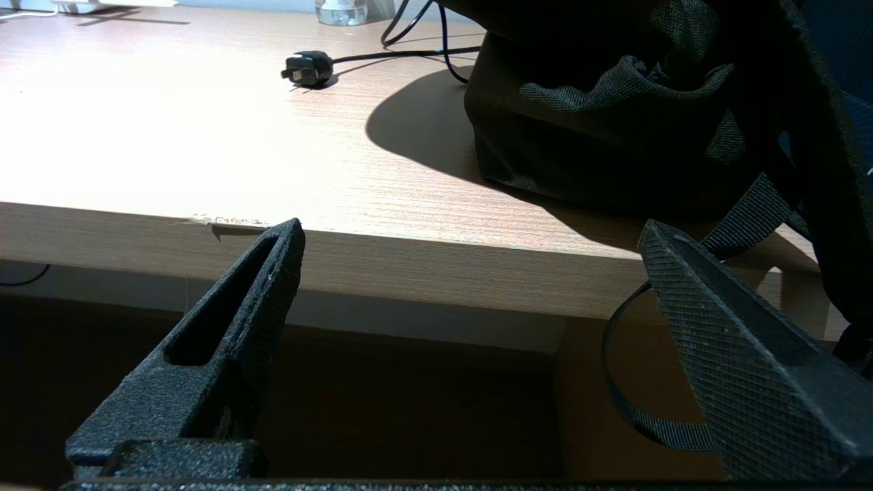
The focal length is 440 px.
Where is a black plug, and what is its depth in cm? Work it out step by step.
Pixel: (307, 70)
Opposite edges: (286, 68), (332, 68)
Apparent size = 332 - 286 = 46 px
Physical size ~ 3.9 cm
Distance from the camera = focal length * physical size / apparent size = 440 * 3.9 / 46 = 37.3 cm
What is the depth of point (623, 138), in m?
0.186
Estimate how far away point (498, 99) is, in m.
0.212
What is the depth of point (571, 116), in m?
0.190
